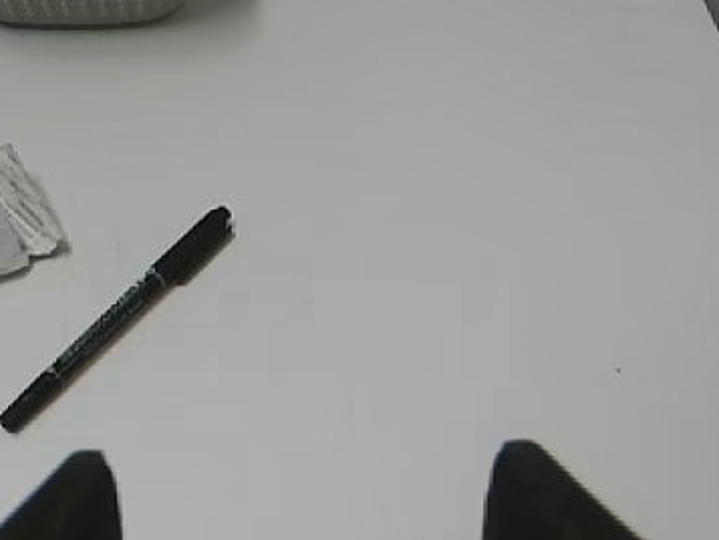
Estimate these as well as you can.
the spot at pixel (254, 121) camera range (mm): 498
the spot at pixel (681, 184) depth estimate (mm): 483
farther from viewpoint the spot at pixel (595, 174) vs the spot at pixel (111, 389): spot at pixel (595, 174)
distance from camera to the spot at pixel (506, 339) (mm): 417
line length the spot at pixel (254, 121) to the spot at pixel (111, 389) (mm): 169
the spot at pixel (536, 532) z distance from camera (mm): 98
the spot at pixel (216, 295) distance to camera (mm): 425
